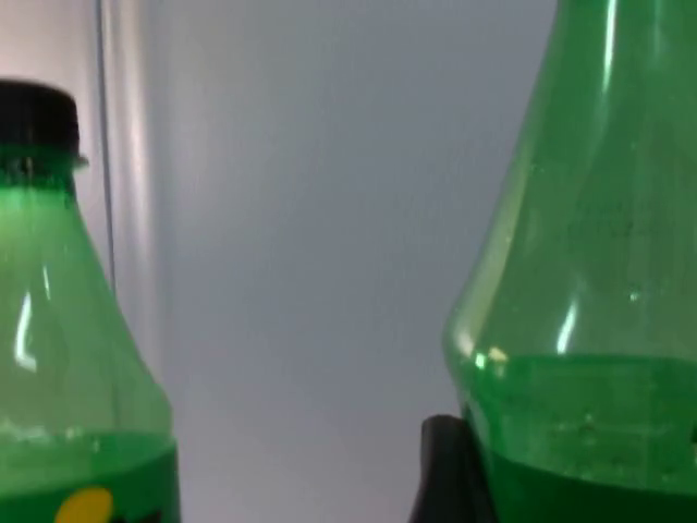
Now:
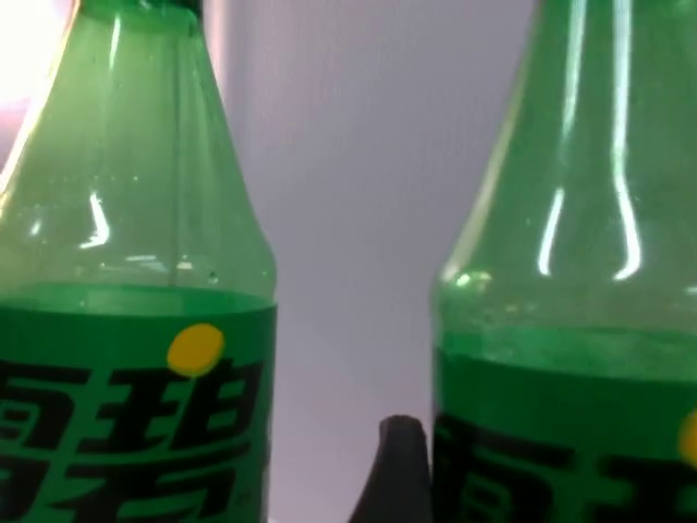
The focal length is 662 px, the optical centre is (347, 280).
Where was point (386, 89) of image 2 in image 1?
[300, 193]
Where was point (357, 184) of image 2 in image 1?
[285, 283]
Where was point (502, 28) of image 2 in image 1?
[397, 132]
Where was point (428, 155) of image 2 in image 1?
[347, 251]
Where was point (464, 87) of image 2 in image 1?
[370, 187]
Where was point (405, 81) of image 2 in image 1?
[317, 184]
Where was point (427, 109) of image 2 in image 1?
[340, 209]
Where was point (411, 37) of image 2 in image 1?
[316, 144]
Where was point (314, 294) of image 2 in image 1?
[256, 394]
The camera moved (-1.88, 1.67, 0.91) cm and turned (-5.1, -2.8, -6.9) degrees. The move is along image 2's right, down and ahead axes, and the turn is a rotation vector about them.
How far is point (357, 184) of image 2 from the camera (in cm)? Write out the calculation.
Same point in image 1: (285, 283)
Lens distortion: small
Corrected for the turn = (285, 283) rotated by (5.1, 2.8, 6.9) degrees = (321, 219)
Shift in x = 321 − 357 = -36 px
Pixels from centre = 321 − 347 = -26 px
Depth = (focal length × move right − pixels from centre × move ahead) ÷ shift = (662 × (-1.88) − (-26) × 0.91) ÷ (-36) = (-1244.56 − (-23.66)) ÷ (-36) = -1220.9 ÷ (-36) = 33.9 cm
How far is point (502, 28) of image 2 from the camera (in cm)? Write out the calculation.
Same point in image 1: (397, 132)
Lens distortion: small
Corrected for the turn = (397, 132) rotated by (5.1, 2.8, 6.9) degrees = (453, 77)
Shift in x = 453 − 502 = -49 px
Pixels from centre = 453 − 347 = 106 px
Depth = (focal length × move right − pixels from centre × move ahead) ÷ shift = (662 × (-1.88) − 106 × 0.91) ÷ (-49) = (-1244.56 − 96.46) ÷ (-49) = -1341.02 ÷ (-49) = 27.4 cm
